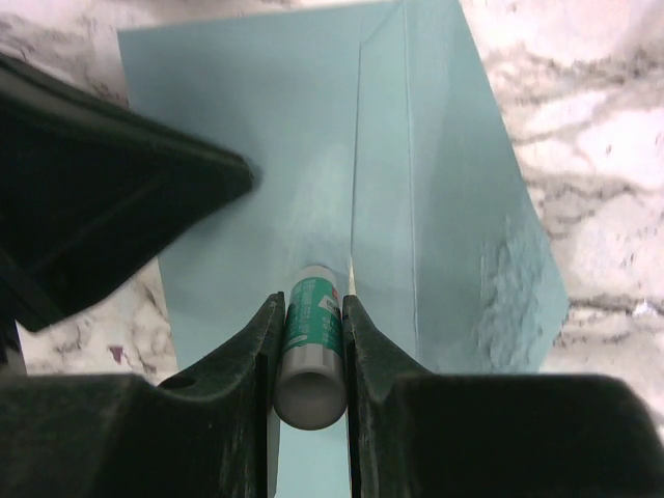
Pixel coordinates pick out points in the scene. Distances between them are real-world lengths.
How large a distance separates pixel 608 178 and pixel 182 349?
0.641ft

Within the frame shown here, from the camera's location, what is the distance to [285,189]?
0.545ft

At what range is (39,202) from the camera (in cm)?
11.0

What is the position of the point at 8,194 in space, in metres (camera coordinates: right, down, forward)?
(-0.085, -0.015, 0.105)

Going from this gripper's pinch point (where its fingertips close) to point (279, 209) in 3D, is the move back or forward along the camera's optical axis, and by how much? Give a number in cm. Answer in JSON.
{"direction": "forward", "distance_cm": 1.9}

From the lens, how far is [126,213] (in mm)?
128

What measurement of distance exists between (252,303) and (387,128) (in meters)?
0.093

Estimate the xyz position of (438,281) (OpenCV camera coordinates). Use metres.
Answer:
(0.044, 0.013, 0.172)

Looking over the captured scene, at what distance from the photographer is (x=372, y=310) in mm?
177

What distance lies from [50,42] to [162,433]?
17.9 centimetres

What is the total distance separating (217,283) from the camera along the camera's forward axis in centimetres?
17.8

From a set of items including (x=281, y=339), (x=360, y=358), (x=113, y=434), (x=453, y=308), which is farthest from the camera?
(x=453, y=308)

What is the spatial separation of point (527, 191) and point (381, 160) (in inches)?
2.36

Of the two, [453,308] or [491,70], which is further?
[453,308]

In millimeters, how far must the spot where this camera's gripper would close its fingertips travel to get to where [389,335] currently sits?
46

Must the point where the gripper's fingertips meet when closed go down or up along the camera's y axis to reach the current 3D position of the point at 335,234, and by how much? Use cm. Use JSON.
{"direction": "up", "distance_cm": 2.7}

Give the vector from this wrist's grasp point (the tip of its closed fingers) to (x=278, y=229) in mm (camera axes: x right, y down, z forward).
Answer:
(-18, -29, 21)

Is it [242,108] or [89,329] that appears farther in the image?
[89,329]

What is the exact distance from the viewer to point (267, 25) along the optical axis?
0.499 ft

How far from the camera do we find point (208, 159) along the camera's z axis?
139 millimetres

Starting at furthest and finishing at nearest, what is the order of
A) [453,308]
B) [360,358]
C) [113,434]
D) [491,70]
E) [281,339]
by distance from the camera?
[453,308] > [491,70] > [281,339] > [360,358] > [113,434]

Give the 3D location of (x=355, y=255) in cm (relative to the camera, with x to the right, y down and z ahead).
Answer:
(0.8, 0.2, 17.1)

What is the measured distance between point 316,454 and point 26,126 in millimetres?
175

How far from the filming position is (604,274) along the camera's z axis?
0.553 feet

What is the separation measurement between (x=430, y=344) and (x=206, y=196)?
0.112 m

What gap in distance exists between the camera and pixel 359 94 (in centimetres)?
15.6
